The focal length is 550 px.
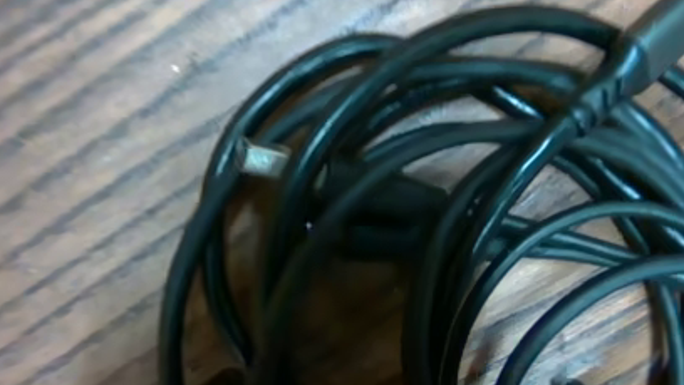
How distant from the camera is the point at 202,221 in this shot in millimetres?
106

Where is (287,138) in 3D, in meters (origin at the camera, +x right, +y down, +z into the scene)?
(-0.010, -0.010, 0.108)

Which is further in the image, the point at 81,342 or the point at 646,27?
the point at 81,342

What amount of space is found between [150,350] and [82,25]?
0.06 metres

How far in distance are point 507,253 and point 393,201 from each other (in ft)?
0.08

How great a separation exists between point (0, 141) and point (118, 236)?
2.8cm

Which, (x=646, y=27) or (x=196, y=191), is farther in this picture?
(x=196, y=191)

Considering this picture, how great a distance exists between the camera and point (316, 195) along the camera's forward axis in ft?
0.33

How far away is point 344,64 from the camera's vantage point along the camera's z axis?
110mm

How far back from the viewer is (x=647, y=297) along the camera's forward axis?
11.0 cm

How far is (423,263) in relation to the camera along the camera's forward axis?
95 millimetres

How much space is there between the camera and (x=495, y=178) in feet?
0.31

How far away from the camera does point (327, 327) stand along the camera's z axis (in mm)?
110

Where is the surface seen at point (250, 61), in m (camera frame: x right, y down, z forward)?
(-0.018, -0.026, 0.112)

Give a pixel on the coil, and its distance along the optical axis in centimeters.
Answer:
(490, 226), 9.4 centimeters

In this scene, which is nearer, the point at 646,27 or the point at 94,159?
the point at 646,27

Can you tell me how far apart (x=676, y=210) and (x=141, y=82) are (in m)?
0.11

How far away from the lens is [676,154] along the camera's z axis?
103 mm
